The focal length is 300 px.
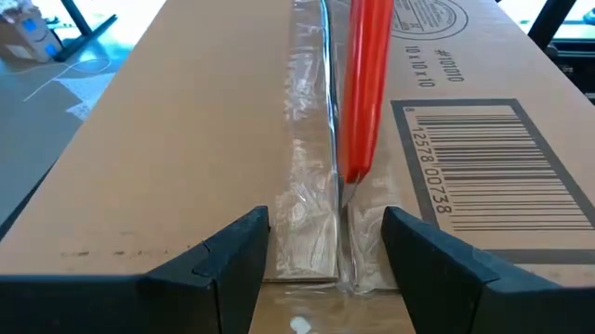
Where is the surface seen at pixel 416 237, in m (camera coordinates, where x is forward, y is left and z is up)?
(0.081, -0.032, -0.018)

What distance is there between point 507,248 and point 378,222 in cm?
4.3

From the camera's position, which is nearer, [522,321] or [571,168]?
[522,321]

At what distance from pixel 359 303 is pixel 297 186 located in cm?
4.8

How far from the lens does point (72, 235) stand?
0.111 meters

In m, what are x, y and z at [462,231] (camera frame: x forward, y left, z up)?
(0.106, -0.058, -0.022)

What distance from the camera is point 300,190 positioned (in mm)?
118

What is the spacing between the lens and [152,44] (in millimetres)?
191

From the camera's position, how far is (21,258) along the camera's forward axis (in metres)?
0.107

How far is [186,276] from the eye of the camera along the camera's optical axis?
5.8 centimetres

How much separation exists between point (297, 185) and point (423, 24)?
6.00 inches

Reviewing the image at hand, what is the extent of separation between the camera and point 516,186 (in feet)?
0.380

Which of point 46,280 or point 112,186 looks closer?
point 46,280

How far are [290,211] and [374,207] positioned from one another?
32mm

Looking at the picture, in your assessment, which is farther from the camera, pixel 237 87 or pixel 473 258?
pixel 237 87

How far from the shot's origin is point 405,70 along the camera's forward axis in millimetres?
166

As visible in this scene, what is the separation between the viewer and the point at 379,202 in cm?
11.5

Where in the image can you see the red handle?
(365,83)
